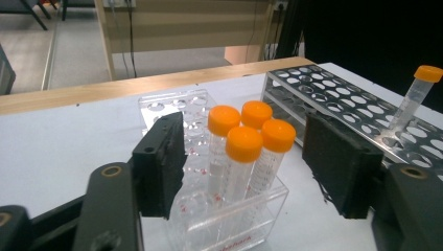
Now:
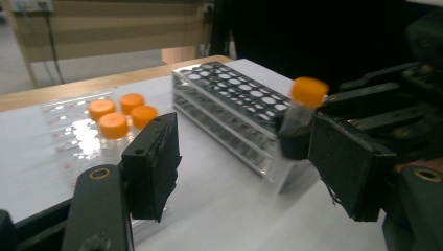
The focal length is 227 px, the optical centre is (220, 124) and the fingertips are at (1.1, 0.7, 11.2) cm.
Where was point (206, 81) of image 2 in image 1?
[309, 87]
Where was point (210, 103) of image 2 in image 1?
[308, 110]
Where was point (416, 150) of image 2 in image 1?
out of view
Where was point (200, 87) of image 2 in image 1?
[302, 93]
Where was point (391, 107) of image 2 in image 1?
out of view
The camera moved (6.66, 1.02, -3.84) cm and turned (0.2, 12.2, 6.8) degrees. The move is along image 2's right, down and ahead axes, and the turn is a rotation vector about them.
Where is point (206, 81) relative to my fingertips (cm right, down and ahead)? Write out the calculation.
Same point in image 1: (309, 87)
Lens distortion: small
Without the rotation = (309, 87) rotated by (-0.2, -12.2, -6.8) degrees = (252, 83)
Shift in x = 252 - 206 = 46 px
Pixels from centre = 252 - 220 = 32 px
Depth = (focal length · move right - pixels from centre · move ahead) / shift = (227 · 6.66 - 32 · (-3.84)) / 46 = (1511.82 - (-122.88)) / 46 = 1634.7 / 46 = 35.5 cm
Right of the camera = (x - centre x) · depth / focal length = (206 - 220) · 35.5 / 227 = -2.2 cm
Down from the camera = (y - centre y) · depth / focal length = (81 - 124) · 35.5 / 227 = -6.7 cm
From the fingertips = (right, down, depth) - fingertips = (-2.2, -6.7, 35.5) - (1.1, 0.7, 11.2) = (-3.3, -7.4, 24.3) cm
Between the fingers? no
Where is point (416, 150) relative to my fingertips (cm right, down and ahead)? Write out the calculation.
Same point in image 1: out of view, so can't triangulate
Depth by eye ≈ 12.5 cm
Right of the camera = (x - centre x) · depth / focal length = (416 - 220) · 12.5 / 227 = 10.8 cm
Down from the camera = (y - centre y) · depth / focal length = (150 - 124) · 12.5 / 227 = 1.4 cm
From the fingertips = (right, down, depth) - fingertips = (10.8, 1.4, 12.5) - (1.1, 0.7, 11.2) = (9.7, 0.7, 1.3) cm
Between the fingers? no
